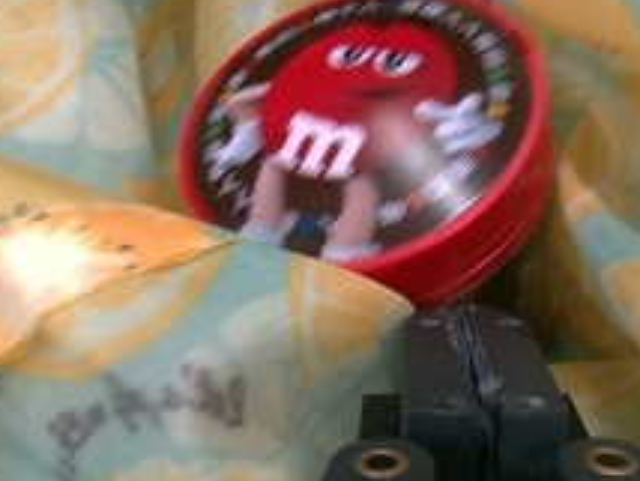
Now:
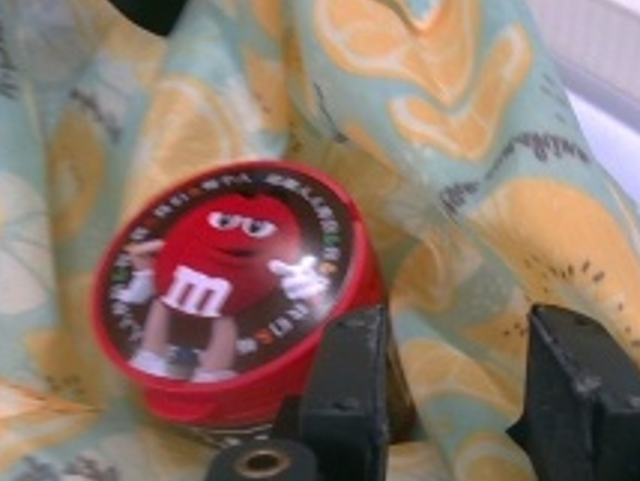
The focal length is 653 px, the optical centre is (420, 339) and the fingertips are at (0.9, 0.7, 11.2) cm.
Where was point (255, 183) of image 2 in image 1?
[389, 10]
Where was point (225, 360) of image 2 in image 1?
[364, 230]
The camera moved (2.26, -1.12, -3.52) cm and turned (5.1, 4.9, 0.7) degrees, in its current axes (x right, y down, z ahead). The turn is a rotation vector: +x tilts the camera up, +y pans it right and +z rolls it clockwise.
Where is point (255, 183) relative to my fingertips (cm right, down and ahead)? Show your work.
Match in image 1: (389, 10)
Lens distortion: small
With the camera's turn undone = (389, 10) rotated by (-5.1, -4.9, -0.7) degrees = (331, 78)
Shift in y = 78 − 183 = -105 px
Pixels from centre = 78 − 339 = -261 px
Depth = (focal length × move down − pixels from centre × move ahead) ÷ shift = (653 × (-1.12) − (-261) × (-3.52)) ÷ (-105) = (-731.36 − 918.72) ÷ (-105) = -1650.08 ÷ (-105) = 15.7 cm
Right of the camera = (x − centre x) × depth ÷ focal length = (255 − 420) × 15.7 ÷ 653 = -4.0 cm
Down from the camera = (y − centre y) × depth ÷ focal length = (183 − 339) × 15.7 ÷ 653 = -3.8 cm
From the fingertips = (right, down, depth) − fingertips = (-4.0, -3.8, 15.7) − (0.9, 0.7, 11.2) = (-4.9, -4.5, 4.5) cm
Would the fingertips close on that exact spot? no
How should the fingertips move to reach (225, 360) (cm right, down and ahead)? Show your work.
Match in image 1: (364, 230)
Lens distortion: small
With the camera's turn undone = (364, 230) rotated by (-5.1, -4.9, -0.7) degrees = (307, 289)
Shift in x = 307 − 225 = 82 px
Pixels from centre = 307 − 420 = -113 px
Depth = (focal length × move right − pixels from centre × move ahead) ÷ shift = (653 × 2.26 − (-113) × (-3.52)) ÷ 82 = (1475.78 − 397.76) ÷ 82 = 1078.02 ÷ 82 = 13.1 cm
Right of the camera = (x − centre x) × depth ÷ focal length = (225 − 420) × 13.1 ÷ 653 = -3.9 cm
Down from the camera = (y − centre y) × depth ÷ focal length = (360 − 339) × 13.1 ÷ 653 = 0.4 cm
From the fingertips = (right, down, depth) − fingertips = (-3.9, 0.4, 13.1) − (0.9, 0.7, 11.2) = (-4.8, -0.3, 1.9) cm
Would the fingertips close on that exact spot? no
